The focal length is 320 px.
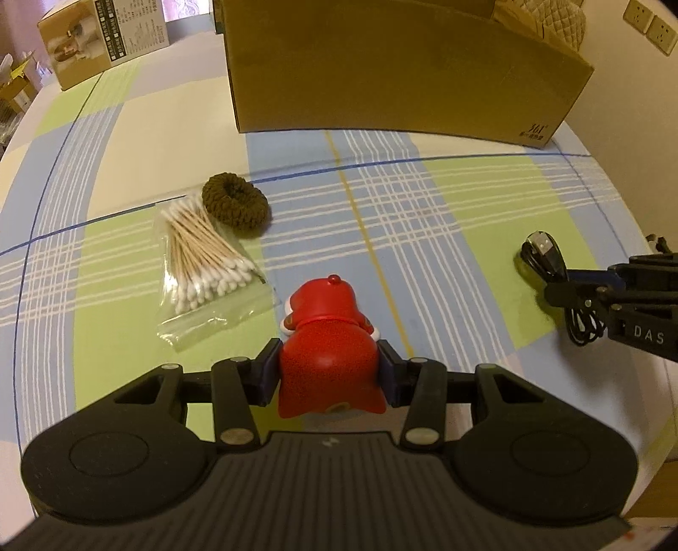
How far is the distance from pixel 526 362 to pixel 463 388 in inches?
5.08

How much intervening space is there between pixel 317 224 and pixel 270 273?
4.8cm

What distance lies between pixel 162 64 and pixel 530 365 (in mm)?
503

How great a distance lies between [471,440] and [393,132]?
26.7 centimetres

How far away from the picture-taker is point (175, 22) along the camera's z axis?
37.4cm

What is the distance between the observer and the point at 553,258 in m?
0.180

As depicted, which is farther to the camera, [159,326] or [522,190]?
[522,190]

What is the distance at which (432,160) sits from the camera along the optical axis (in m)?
0.255

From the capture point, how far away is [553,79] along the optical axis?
197 millimetres

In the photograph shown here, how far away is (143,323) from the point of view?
171 mm

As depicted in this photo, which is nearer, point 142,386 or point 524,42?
point 142,386

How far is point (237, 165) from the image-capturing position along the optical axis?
0.232m

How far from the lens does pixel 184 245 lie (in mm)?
177

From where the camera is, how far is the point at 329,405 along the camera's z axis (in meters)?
0.123

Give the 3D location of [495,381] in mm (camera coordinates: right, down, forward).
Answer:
(49, 33, 81)

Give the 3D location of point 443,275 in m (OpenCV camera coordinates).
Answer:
(0.077, 0.004, 0.205)

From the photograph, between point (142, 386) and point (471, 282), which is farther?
point (471, 282)
